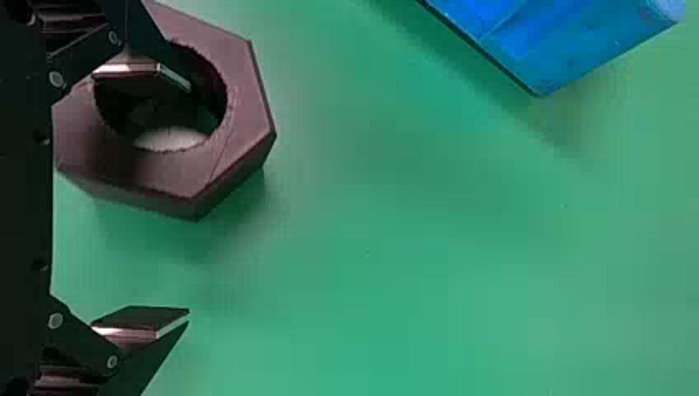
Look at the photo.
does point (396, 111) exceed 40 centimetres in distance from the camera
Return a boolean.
False

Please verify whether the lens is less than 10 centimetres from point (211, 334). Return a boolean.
False

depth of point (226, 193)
18.2 centimetres.

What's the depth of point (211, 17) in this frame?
21.8 centimetres.

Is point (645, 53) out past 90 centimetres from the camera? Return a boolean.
False

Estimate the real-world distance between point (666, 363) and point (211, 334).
36.6 centimetres.

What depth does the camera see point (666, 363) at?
29.9 centimetres.

